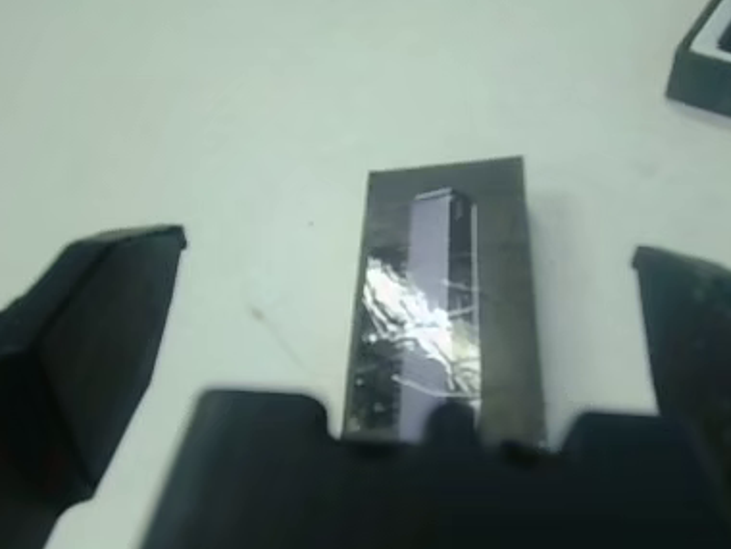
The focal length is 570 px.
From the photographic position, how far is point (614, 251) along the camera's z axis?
0.185 metres

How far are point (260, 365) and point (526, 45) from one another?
0.179 metres

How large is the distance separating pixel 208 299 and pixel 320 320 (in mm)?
49

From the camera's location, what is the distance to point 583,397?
16.2cm

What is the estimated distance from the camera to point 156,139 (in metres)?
0.288

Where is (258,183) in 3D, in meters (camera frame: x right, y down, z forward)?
(-0.046, -0.039, 0.251)

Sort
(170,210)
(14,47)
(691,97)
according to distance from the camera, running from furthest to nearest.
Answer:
(14,47) > (170,210) > (691,97)

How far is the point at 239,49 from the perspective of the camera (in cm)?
31.0

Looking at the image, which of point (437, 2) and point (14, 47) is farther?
point (14, 47)

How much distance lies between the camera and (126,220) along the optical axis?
26.2 cm

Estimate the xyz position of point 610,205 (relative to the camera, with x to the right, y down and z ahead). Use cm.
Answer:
(8.6, -2.4, 19.5)

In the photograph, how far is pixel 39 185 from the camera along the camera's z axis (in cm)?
29.4

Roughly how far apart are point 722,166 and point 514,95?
0.282ft

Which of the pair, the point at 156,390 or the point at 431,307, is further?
the point at 156,390

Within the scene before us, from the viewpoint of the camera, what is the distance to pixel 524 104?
0.763ft

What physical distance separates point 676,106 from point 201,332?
19.9 centimetres

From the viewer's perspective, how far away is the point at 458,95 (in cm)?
24.6

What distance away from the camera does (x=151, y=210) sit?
0.854 feet

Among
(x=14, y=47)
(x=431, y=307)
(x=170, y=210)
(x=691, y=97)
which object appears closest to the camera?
(x=431, y=307)

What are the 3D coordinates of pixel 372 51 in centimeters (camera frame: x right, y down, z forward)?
(0.4, -10.8, 28.0)

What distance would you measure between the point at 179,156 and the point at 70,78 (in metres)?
0.119

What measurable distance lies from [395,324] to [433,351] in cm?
1.5

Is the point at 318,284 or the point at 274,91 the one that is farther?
the point at 274,91
